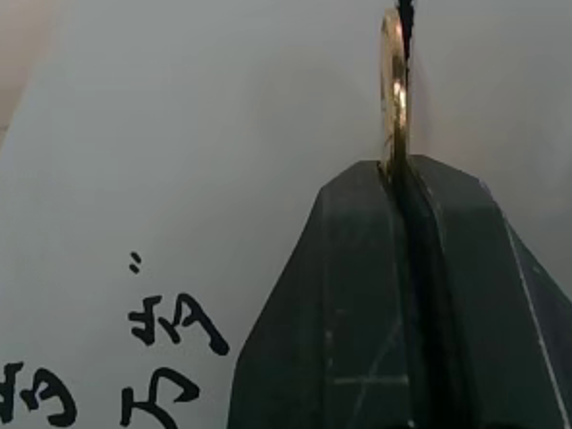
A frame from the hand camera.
[request] Of point (x=76, y=22) and the gold coin at (x=395, y=89), which lies nearer to the camera?
[reply] the gold coin at (x=395, y=89)
[request] Next, the distance between point (x=325, y=128) and the gold coin at (x=395, y=89).
[reply] approximately 3.1 centimeters
[request] How far away from the viewer does point (x=325, y=128) sit?
[reply] approximately 11.8 centimeters
[request] Looking at this photo, what's the depth of point (x=538, y=31)?
[reply] approximately 12.3 centimeters
[request] Report the depth value at point (x=298, y=261).
[reply] approximately 7.5 centimeters
[request] Which one is closer up, point (x=78, y=147) or point (x=70, y=399)?
[reply] point (x=70, y=399)
[request] What depth does the camera see point (x=209, y=308) at?
[reply] approximately 10.5 centimeters
